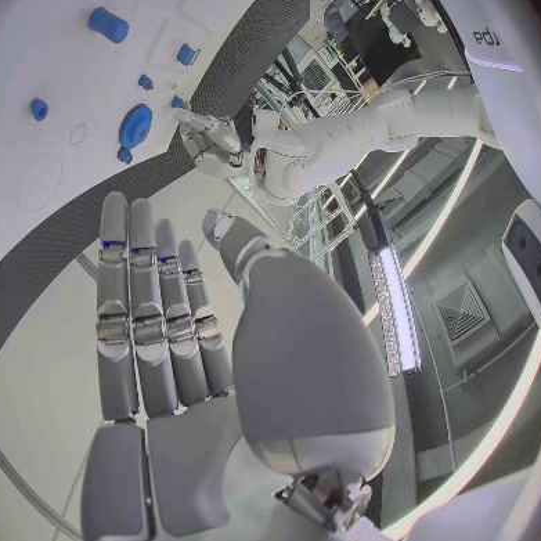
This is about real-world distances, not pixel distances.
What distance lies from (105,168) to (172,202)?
1.078 metres

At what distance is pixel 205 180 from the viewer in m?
1.338

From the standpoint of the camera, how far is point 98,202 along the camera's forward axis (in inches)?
9.64

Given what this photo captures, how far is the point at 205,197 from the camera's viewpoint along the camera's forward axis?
1351 mm

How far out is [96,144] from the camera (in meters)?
0.159

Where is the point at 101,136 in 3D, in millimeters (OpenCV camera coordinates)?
(-218, -153, 160)

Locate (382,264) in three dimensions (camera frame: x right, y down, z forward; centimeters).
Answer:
(42.1, -2.1, 64.2)

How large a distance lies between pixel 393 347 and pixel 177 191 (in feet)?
4.665

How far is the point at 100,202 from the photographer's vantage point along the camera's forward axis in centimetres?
24.9

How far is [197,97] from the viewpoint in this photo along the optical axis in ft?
1.078

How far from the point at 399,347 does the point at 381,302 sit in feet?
0.464

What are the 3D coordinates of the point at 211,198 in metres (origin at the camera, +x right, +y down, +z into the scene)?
(-0.456, -0.460, 1.381)

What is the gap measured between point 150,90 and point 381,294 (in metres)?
0.765

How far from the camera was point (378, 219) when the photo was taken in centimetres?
69.5

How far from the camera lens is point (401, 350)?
514 millimetres

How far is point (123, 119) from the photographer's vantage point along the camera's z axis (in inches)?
7.17
